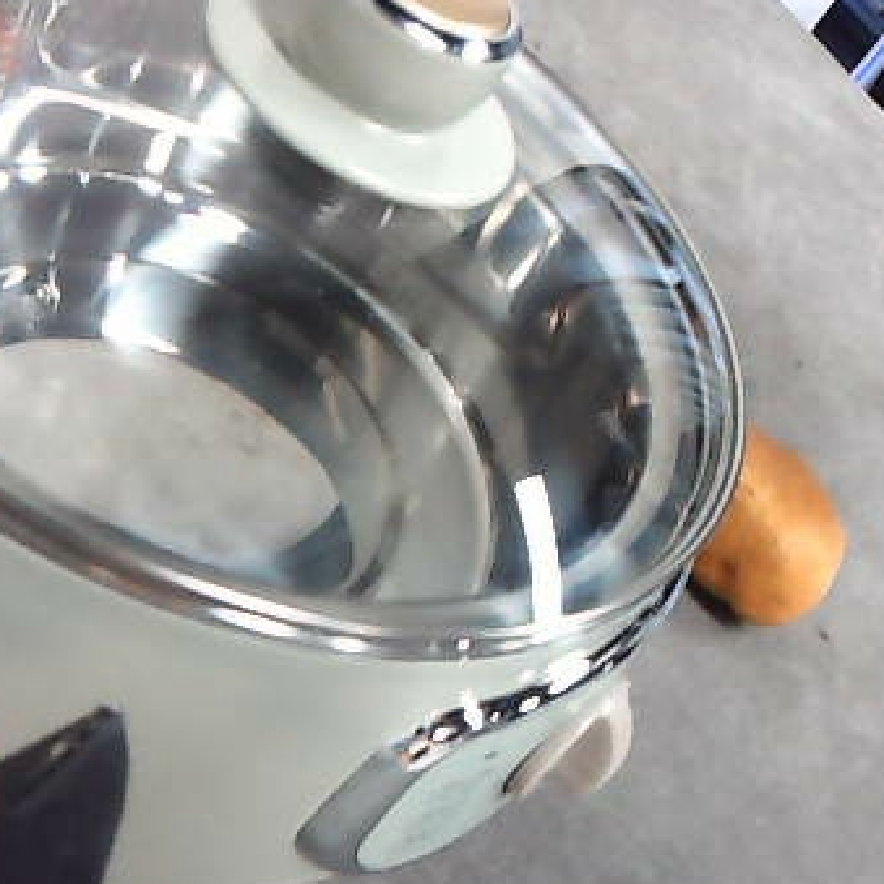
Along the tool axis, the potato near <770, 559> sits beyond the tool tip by 31.3 cm.
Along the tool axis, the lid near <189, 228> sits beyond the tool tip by 23.9 cm.
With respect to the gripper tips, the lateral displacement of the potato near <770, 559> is 9.6 cm right.
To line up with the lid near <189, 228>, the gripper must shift left.
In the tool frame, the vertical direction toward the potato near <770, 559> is down.
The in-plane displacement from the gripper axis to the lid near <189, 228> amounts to 9.9 cm left and 2.5 cm up.
